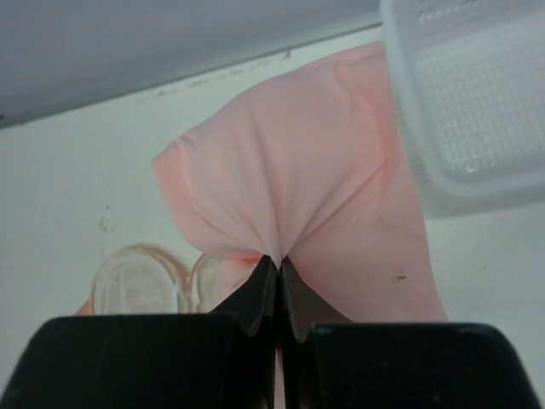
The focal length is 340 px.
Question: distance from camera to the plain pale pink bra at 306,205 (cm)?
Answer: 15.7

Question: How far into the scene is the white plastic lattice basket at 477,95, counting from the camera (cm)?
Answer: 45.0

Question: Relative to the camera, is the spot at pixel 456,112 farther off than the spot at pixel 302,232? (yes/no)
Answer: Yes.

Question: What is the distance between the camera and the spot at pixel 157,311 (cm)?
Answer: 51.4

Question: How much distance separates the camera from the spot at pixel 344,91 (cm)?
Answer: 17.9

Question: The spot at pixel 208,272 is how far from the camera (cm)?
Answer: 50.2

Question: how far away is the plain pale pink bra at 306,205 from the white plastic lattice basket at 477,95
Answer in cm.
Answer: 41.5

Question: Between the spot at pixel 456,112 and the spot at pixel 157,311, what's the distance (cm)?
Answer: 52.1

